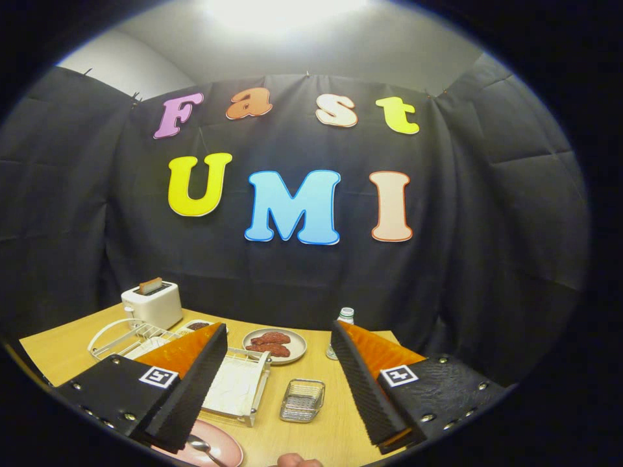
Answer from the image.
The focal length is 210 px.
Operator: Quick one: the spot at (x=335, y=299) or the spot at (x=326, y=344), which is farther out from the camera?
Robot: Probably the spot at (x=335, y=299).
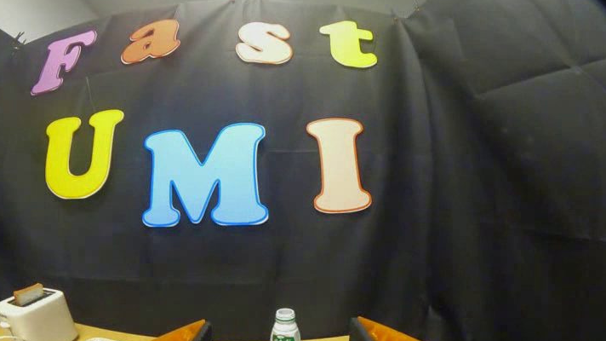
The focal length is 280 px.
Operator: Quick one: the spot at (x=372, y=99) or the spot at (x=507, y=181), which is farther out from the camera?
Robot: Probably the spot at (x=372, y=99).
